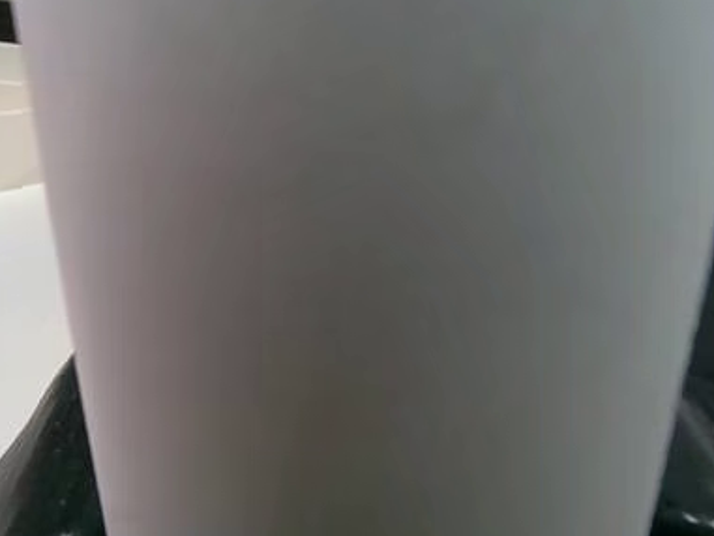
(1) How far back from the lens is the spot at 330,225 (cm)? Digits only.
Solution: 4.7
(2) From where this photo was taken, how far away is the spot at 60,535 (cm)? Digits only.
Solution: 5.5
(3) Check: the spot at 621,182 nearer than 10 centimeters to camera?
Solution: Yes.
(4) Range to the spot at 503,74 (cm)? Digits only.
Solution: 4.4
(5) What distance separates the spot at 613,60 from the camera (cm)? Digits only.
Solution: 4.6
